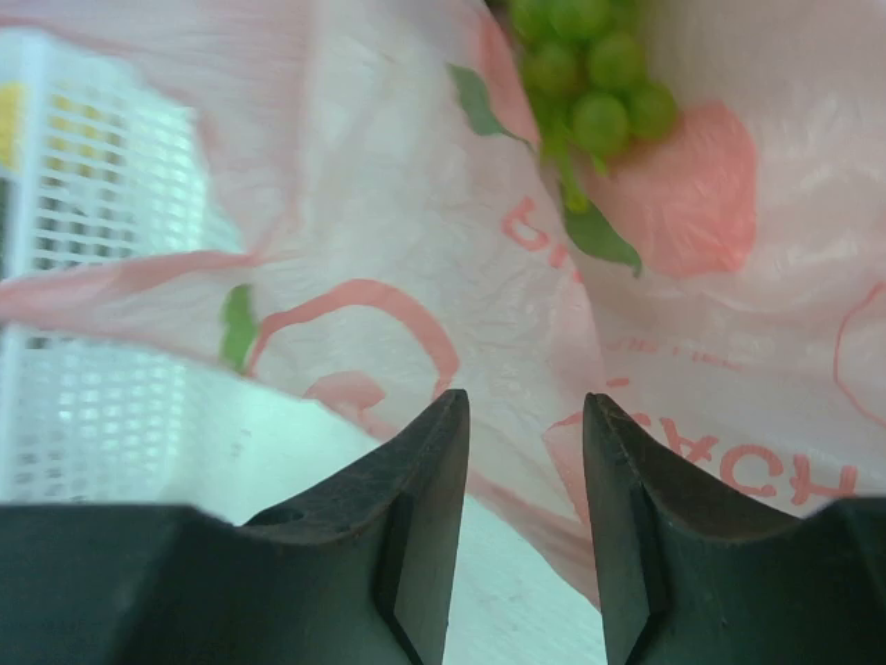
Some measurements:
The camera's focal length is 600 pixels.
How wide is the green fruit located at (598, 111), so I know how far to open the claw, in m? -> Around 0.019 m across.
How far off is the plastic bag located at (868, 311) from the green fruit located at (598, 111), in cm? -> It comes to 10.3 cm.
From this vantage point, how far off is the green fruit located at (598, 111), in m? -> That's 0.196 m.
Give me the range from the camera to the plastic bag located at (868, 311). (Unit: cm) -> It's roughly 17.4 cm from the lens.
